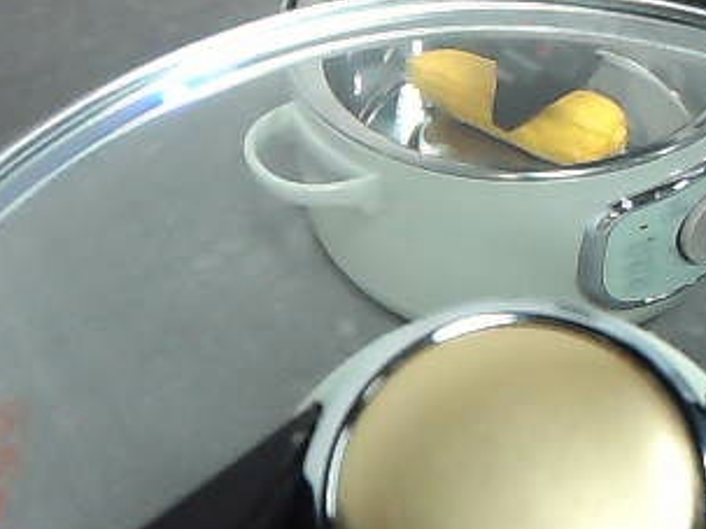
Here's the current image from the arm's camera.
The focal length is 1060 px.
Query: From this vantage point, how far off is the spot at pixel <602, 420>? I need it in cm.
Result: Roughly 10.4cm
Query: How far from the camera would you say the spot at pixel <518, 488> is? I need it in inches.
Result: Roughly 4.0in
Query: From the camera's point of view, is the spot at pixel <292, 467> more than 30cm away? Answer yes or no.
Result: No
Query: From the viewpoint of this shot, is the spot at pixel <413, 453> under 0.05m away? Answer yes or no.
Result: No
